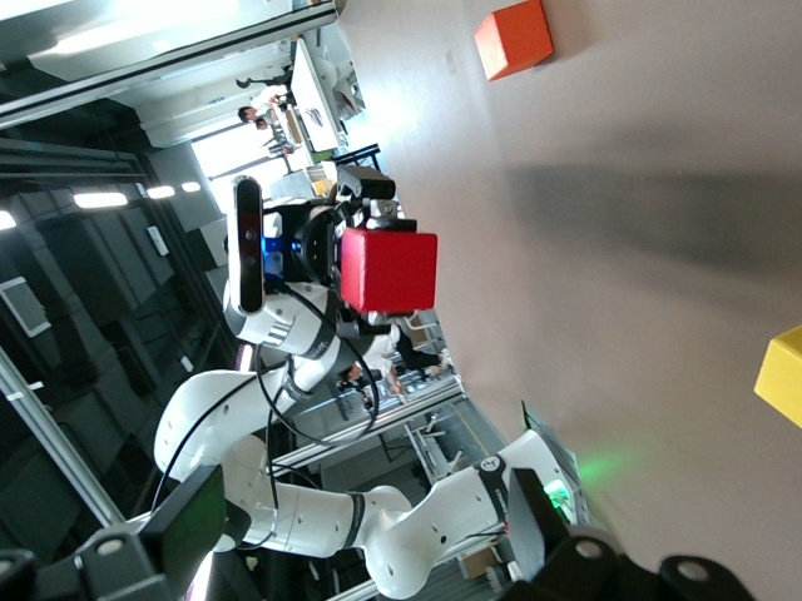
Query: Answer up or down. In the frame, which way is the yellow block seen at (778, 385) from the red block seen at (389, 266)? Format: JSON
Result: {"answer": "down"}
Query: To bring the red block seen at (389, 266) to the yellow block seen at (778, 385), is the motion to the right or to the left in the image? Format: JSON
Result: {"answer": "right"}
